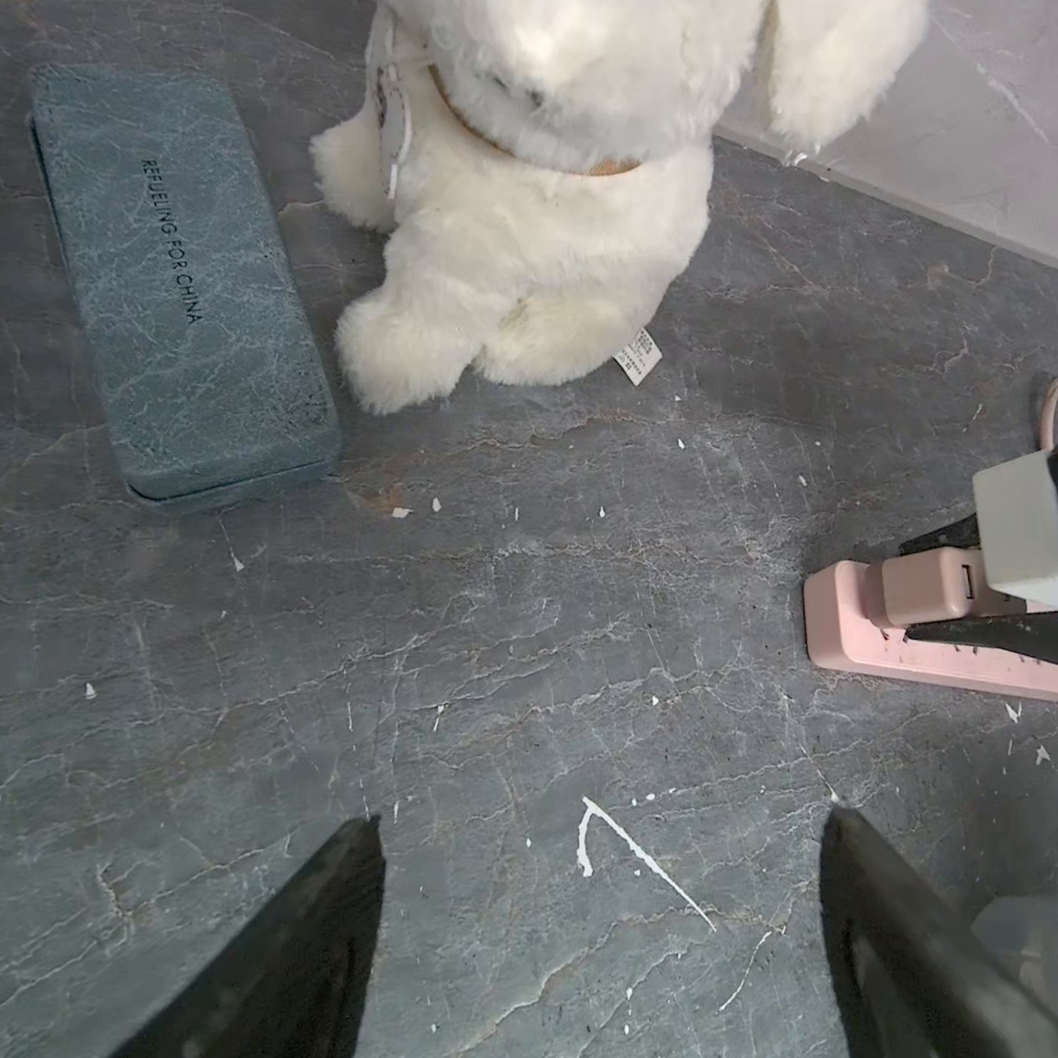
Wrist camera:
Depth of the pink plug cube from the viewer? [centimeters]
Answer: 25.1 cm
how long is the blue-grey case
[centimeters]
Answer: 15.9 cm
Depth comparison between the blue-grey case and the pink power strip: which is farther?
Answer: The pink power strip
